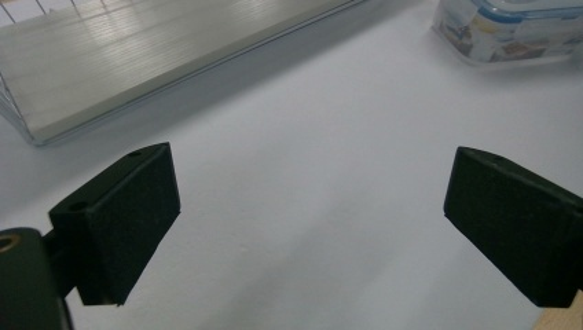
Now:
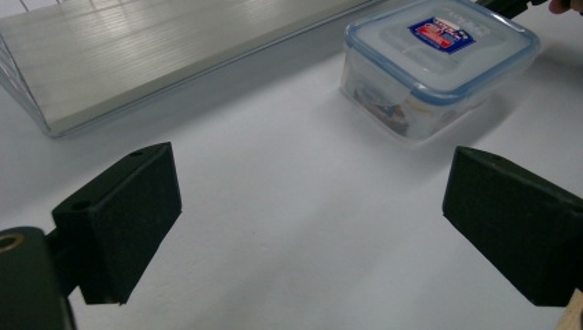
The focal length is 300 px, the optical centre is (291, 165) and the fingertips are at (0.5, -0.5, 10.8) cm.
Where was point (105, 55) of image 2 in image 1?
[89, 63]
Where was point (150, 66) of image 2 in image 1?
[135, 72]
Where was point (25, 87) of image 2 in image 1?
[10, 97]
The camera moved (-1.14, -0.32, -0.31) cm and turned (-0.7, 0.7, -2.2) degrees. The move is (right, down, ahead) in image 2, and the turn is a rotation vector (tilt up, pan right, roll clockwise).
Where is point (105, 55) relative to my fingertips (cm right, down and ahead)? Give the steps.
Match in image 1: (89, 63)
Lens distortion: small
With the camera's turn undone = (89, 63) rotated by (0.7, -0.7, 2.2) degrees = (87, 50)
Shift in x = 87 - 105 = -18 px
Pixels from centre = 87 - 291 = -204 px
Depth = (focal length * move right - pixels from centre * move ahead) / shift = (300 * (-1.14) - (-204) * (-0.31)) / (-18) = (-342 - 63.24) / (-18) = -405.24 / (-18) = 22.5 cm
Right of the camera ≈ -14.2 cm
Down from the camera ≈ -8.3 cm
Offset = (right, down, depth) - fingertips = (-14.2, -8.3, 22.5) - (0.5, -0.5, 10.8) = (-14.7, -7.8, 11.7) cm
Would the fingertips close on that exact spot? no
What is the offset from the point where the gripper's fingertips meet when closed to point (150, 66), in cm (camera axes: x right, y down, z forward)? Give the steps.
Match in image 1: (135, 72)
Lens distortion: small
With the camera's turn undone = (135, 72) rotated by (0.7, -0.7, 2.2) degrees = (133, 61)
Shift in x = 133 - 150 = -17 px
Pixels from centre = 133 - 291 = -158 px
Depth = (focal length * move right - pixels from centre * move ahead) / shift = (300 * (-1.14) - (-158) * (-0.31)) / (-17) = (-342 - 48.98) / (-17) = -390.98 / (-17) = 23.0 cm
Right of the camera = (x - centre x) * depth / focal length = (150 - 291) * 23.0 / 300 = -10.8 cm
Down from the camera = (y - centre y) * depth / focal length = (66 - 165) * 23.0 / 300 = -7.6 cm
Offset = (right, down, depth) - fingertips = (-10.8, -7.6, 23.0) - (0.5, -0.5, 10.8) = (-11.3, -7.1, 12.2) cm
Would the fingertips close on that exact spot? no
